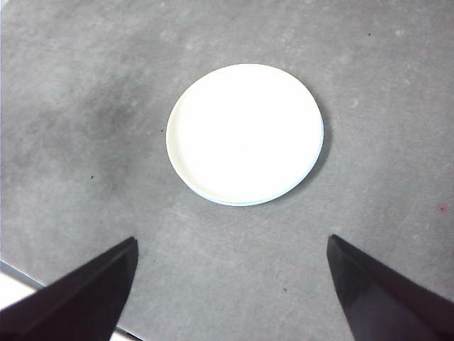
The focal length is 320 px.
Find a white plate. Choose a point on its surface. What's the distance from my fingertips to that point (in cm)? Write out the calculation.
Where the fingertips would meet: at (235, 246), depth ≈ 12.3 cm
White plate: at (245, 133), depth ≈ 44.4 cm
Forward = object depth − fingertip depth = 44.4 − 12.3 = 32.1 cm
Right of the fingertips ≈ 1.7 cm
Down from the fingertips ≈ -7.9 cm
Total distance = √(forward² + right² + down²) = √(32.1² + 1.7² + (-7.9)²) = 33.1 cm
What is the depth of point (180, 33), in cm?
56.8
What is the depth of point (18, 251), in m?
0.44
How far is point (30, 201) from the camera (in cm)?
47.7
